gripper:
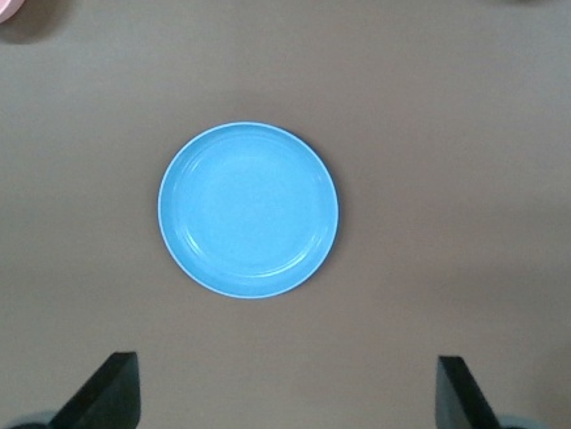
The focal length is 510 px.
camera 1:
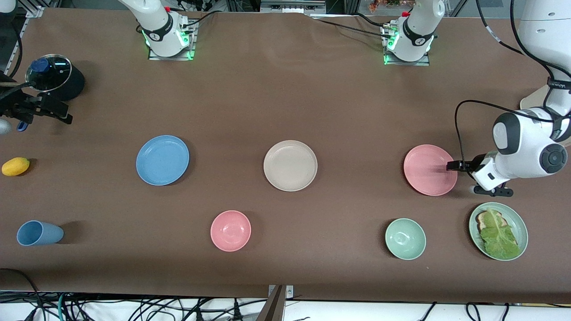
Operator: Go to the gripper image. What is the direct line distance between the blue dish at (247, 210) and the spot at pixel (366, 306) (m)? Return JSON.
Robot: {"estimate_m": 0.177}
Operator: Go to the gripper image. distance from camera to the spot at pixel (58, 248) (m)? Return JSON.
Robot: {"estimate_m": 0.616}
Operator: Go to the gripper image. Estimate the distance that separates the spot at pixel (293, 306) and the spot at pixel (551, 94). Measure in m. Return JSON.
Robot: {"estimate_m": 0.375}
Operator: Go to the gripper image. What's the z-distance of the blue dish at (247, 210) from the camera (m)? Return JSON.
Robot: {"estimate_m": 0.578}
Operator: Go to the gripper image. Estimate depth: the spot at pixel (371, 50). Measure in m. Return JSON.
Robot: {"estimate_m": 0.529}
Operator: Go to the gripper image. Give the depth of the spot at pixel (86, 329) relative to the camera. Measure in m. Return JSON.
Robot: {"estimate_m": 0.636}
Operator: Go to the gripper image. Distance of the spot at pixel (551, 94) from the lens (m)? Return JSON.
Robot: {"estimate_m": 0.519}
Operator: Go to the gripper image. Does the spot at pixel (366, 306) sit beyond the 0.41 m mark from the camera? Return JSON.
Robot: {"estimate": true}
